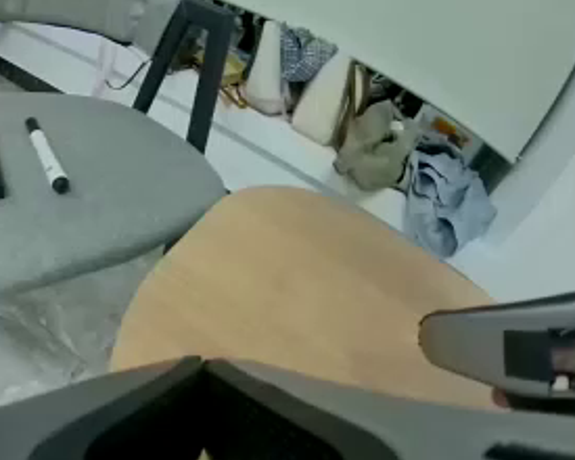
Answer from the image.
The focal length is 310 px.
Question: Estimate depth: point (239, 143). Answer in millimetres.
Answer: about 955 millimetres

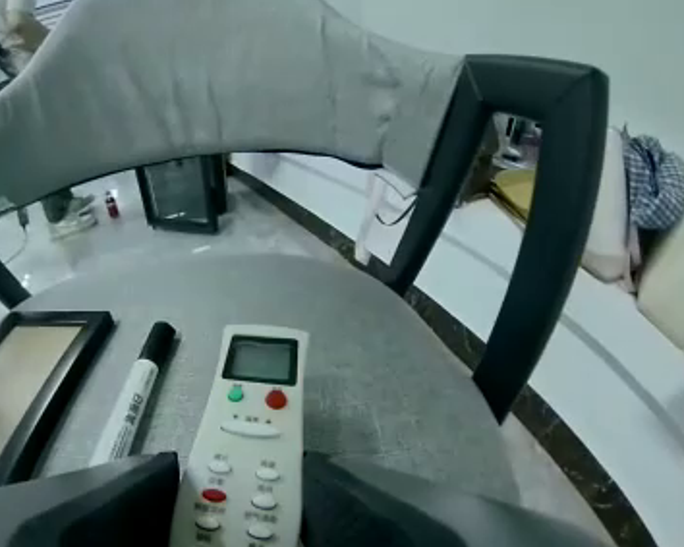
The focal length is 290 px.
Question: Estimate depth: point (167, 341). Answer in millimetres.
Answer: about 169 millimetres

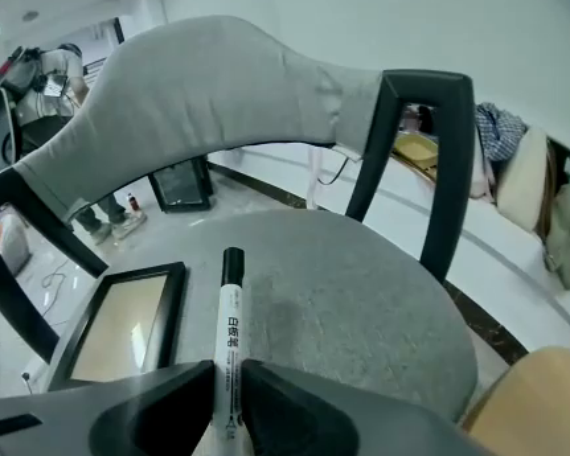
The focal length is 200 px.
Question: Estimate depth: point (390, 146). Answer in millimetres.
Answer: about 257 millimetres

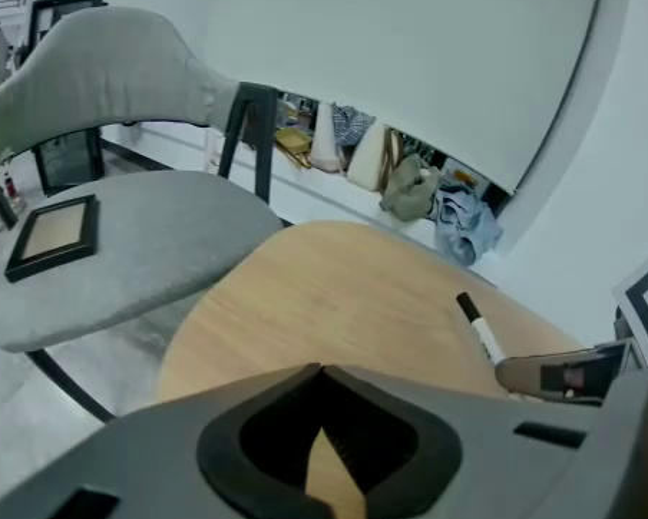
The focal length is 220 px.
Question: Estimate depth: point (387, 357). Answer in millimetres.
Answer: about 199 millimetres

